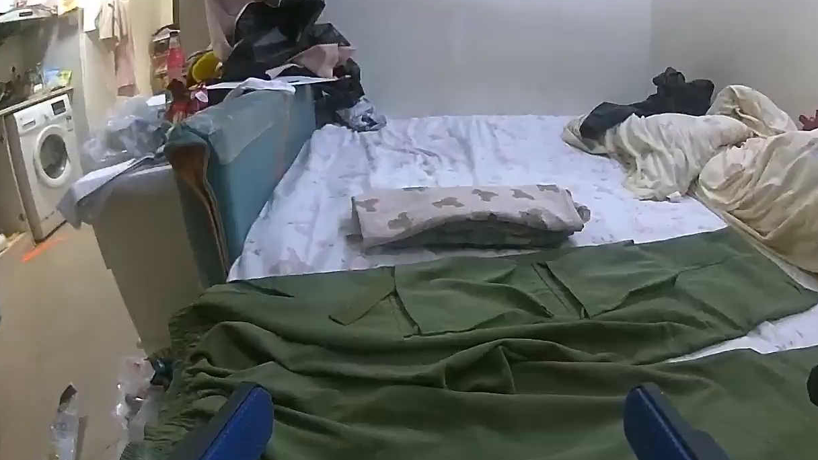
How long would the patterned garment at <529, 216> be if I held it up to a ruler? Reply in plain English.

36.5 cm.

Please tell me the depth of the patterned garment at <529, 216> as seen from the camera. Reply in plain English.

I'd estimate 58.8 cm.

